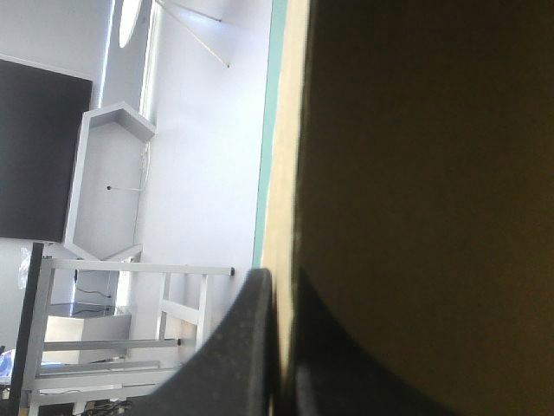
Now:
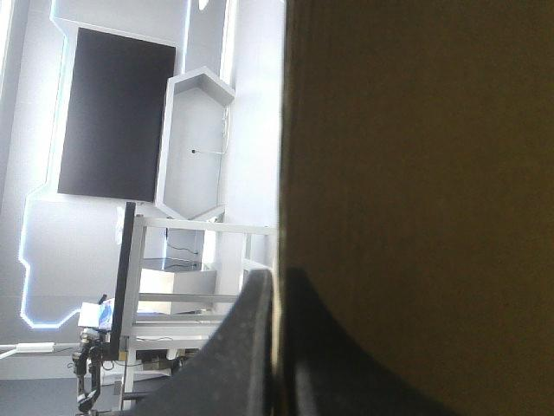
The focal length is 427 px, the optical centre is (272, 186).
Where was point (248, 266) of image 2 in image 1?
[167, 308]
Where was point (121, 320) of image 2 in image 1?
[23, 372]
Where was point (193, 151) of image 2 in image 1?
[108, 187]
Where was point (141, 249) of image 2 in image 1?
[48, 293]
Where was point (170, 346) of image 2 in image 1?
[78, 399]
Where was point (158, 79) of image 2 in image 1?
[72, 112]
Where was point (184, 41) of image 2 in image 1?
[102, 75]
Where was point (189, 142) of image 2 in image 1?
[104, 178]
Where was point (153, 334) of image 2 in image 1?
[59, 386]
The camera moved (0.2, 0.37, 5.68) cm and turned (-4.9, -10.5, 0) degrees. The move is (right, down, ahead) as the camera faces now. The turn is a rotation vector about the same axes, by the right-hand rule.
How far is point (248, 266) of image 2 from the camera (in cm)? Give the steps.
In image 1: (167, 308)
Lens distortion: small
Without the rotation = (167, 308) rotated by (4.9, 10.5, 0) degrees = (249, 267)
Shift in x = 249 - 248 = 1 px, too small to triangulate
Depth ≈ 353.4 cm
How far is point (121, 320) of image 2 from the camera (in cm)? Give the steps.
In image 1: (23, 372)
Lens distortion: small
Without the rotation = (23, 372) rotated by (4.9, 10.5, 0) degrees = (124, 317)
Shift in x = 124 - 121 = 3 px, too small to triangulate
Depth ≈ 225.8 cm
